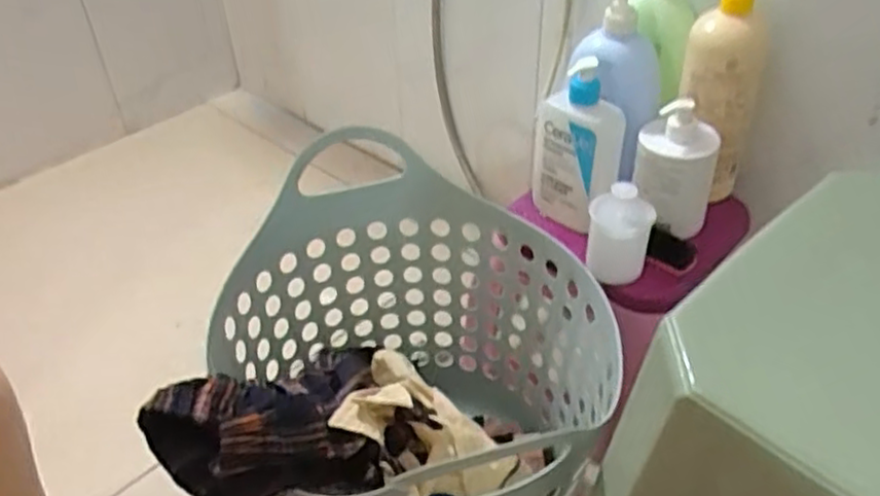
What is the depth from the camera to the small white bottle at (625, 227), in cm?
75.9
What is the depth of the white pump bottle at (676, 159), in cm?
79.5
